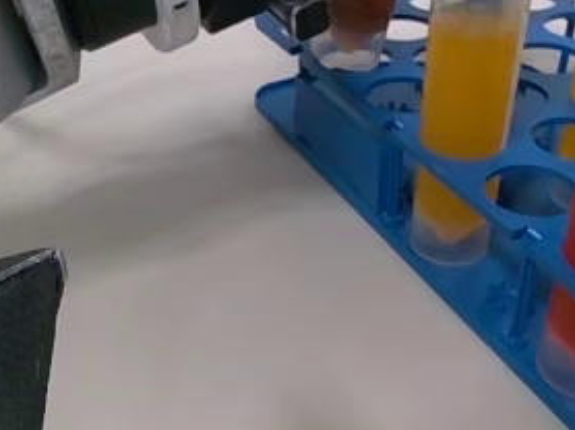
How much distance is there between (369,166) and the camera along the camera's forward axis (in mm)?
294

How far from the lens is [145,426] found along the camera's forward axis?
0.221m

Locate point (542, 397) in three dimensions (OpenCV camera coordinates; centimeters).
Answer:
(7.2, 5.2, 23.0)

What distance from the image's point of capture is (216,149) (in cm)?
34.8

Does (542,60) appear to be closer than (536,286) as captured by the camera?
No

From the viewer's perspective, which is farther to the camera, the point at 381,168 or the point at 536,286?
the point at 381,168

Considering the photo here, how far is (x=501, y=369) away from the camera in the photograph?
0.243 metres

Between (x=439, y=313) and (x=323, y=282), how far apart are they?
1.57 inches

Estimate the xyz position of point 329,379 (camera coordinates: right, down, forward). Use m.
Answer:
(0.013, 0.048, 0.238)

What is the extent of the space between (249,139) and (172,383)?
145 millimetres

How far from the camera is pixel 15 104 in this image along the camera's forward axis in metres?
0.230

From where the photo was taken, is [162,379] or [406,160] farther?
[406,160]

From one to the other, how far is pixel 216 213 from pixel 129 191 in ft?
0.127

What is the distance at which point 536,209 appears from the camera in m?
0.245

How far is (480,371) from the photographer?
0.242 metres

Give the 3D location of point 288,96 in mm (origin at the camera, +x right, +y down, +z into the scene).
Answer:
(1, -54, 377)

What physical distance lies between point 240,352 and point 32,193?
0.409 feet

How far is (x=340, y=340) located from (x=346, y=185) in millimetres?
78

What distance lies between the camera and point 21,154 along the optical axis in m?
0.346

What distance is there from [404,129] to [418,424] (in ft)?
0.322

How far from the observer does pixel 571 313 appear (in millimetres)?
216
